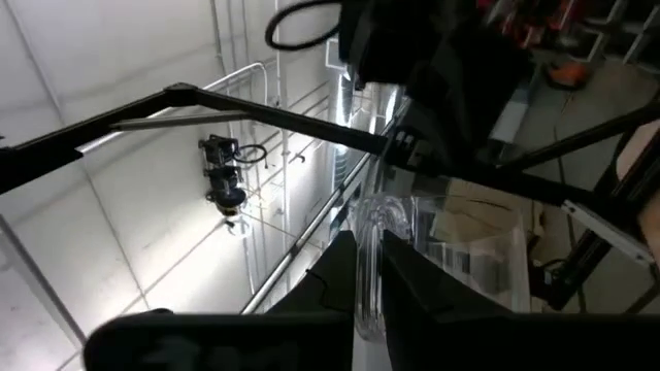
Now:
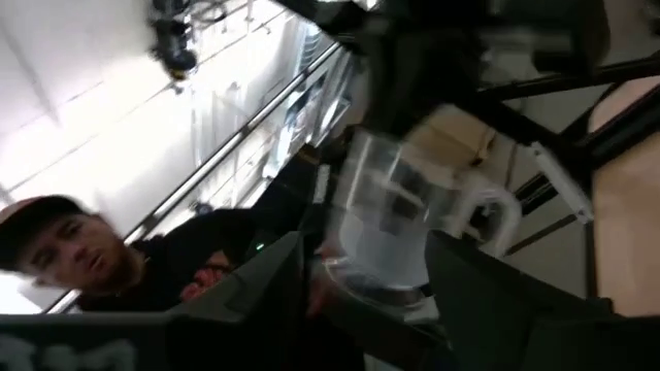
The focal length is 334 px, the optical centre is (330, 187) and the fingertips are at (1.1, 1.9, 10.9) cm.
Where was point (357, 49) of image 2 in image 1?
[384, 155]
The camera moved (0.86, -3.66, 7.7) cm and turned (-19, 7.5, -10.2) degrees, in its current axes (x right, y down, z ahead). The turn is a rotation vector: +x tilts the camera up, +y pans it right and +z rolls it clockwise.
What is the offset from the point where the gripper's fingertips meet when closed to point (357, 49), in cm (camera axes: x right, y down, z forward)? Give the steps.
Match in image 1: (384, 155)
Lens distortion: small
Without the rotation = (384, 155) rotated by (19, -7.5, 10.2) degrees = (358, 44)
Disparity in y = 44 - 49 = -5 px, too small to triangulate
Depth by eye ≈ 27.4 cm
Right of the camera = (x - centre x) · depth / focal length = (357 - 330) · 27.4 / 334 = 2.2 cm
Down from the camera = (y - centre y) · depth / focal length = (49 - 187) · 27.4 / 334 = -11.3 cm
From the fingertips = (right, down, depth) - fingertips = (2.2, -11.3, 27.4) - (1.1, 1.9, 10.9) = (1.1, -13.2, 16.5) cm
Would the fingertips close on that exact spot? no
